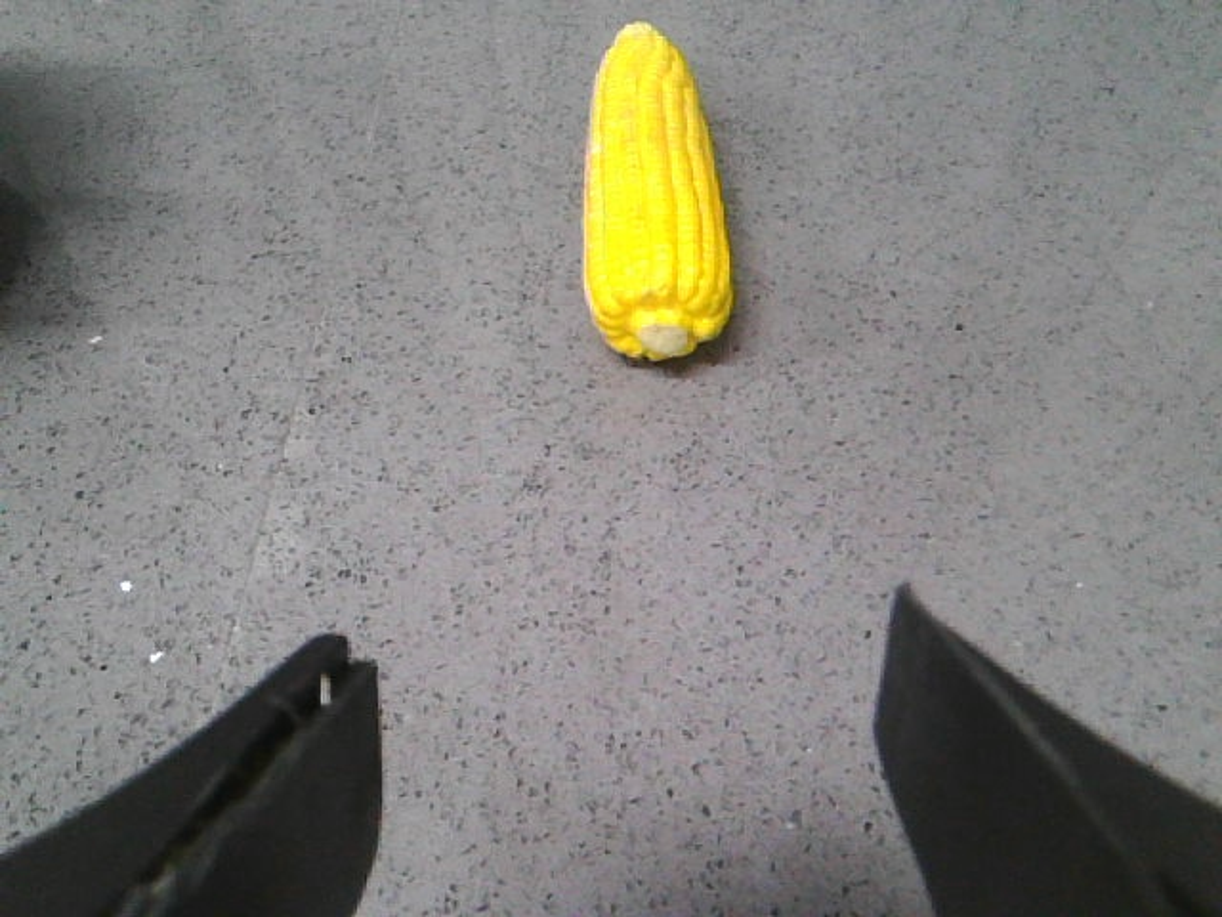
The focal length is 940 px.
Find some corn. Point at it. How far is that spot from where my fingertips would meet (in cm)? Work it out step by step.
Where the fingertips would meet: pixel (628, 694), depth ≈ 11.7 cm
Corn: pixel (653, 191), depth ≈ 32.8 cm
Ahead = object depth − fingertip depth = 32.8 − 11.7 = 21.1 cm
Right of the fingertips ≈ 1.4 cm
Down from the fingertips ≈ -11.7 cm
Straight-line distance = √(ahead² + right² + down²) = √(21.1² + 1.4² + (-11.7)²) = 24.2 cm
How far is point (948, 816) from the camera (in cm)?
9.5
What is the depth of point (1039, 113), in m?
0.42
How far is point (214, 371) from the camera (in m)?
0.34
